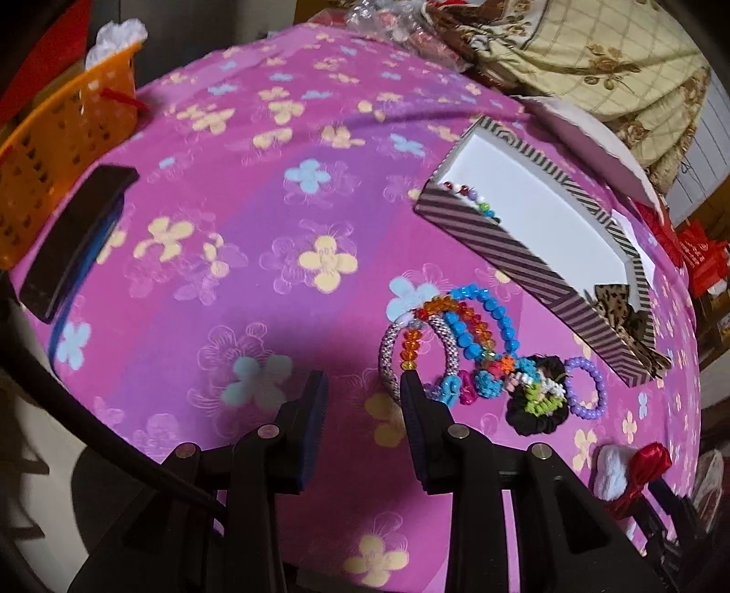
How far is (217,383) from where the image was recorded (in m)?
0.138

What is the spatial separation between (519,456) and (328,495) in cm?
10.6

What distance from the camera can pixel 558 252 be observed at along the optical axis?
257 mm

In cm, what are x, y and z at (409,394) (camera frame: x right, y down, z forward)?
(1.7, 3.4, 10.2)

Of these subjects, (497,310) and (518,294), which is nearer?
(497,310)

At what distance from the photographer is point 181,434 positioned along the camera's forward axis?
120mm

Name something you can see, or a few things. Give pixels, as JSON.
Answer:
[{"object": "phone", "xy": [73, 237]}, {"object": "silvery bracelet", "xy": [388, 351]}, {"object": "orange basket", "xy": [54, 132]}]

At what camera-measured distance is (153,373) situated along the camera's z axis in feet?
0.423

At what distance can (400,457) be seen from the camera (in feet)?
0.472

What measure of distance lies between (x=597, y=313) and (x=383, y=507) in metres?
0.224

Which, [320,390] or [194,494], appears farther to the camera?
[320,390]

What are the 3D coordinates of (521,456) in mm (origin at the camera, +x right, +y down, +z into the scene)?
(48, 47, 68)

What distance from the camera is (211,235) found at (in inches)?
6.86

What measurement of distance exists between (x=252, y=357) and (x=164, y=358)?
5.8 cm

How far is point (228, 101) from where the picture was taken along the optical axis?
254 mm

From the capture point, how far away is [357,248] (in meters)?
0.195

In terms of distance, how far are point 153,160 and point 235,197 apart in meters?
0.121

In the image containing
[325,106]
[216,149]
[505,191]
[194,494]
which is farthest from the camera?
[505,191]
